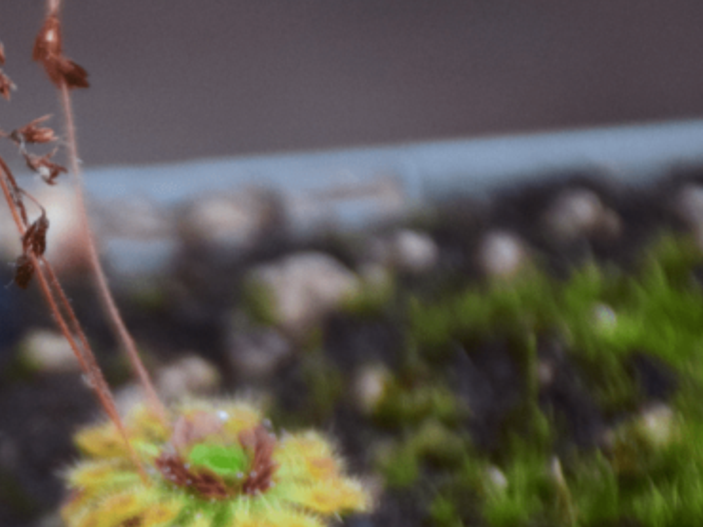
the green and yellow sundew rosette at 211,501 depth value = 9.9 cm
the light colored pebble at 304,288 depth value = 12.8 cm
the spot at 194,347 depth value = 12.5 cm
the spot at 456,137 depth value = 14.1 cm
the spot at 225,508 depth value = 9.9 cm
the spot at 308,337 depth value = 12.5 cm
